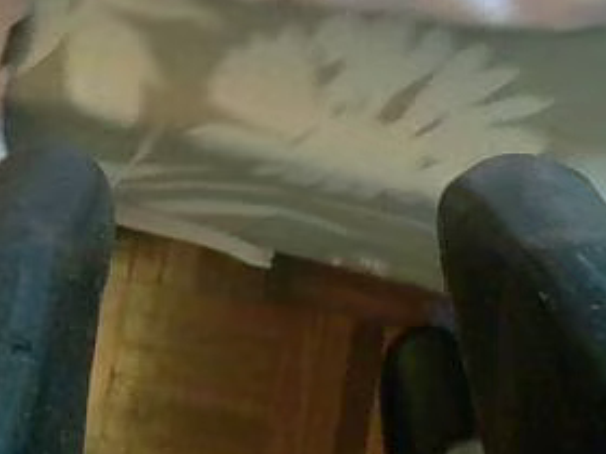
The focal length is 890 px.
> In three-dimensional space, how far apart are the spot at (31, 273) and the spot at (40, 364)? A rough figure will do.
9 mm
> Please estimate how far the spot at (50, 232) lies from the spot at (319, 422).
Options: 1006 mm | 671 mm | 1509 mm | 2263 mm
671 mm
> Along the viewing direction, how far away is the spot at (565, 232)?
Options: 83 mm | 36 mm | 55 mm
83 mm
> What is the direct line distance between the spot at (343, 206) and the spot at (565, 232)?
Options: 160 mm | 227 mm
227 mm
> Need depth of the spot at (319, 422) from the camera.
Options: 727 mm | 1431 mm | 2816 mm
727 mm
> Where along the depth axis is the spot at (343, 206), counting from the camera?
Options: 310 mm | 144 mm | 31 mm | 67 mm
310 mm
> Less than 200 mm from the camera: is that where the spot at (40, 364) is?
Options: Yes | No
Yes
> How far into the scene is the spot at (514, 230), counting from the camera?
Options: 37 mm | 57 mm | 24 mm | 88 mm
88 mm
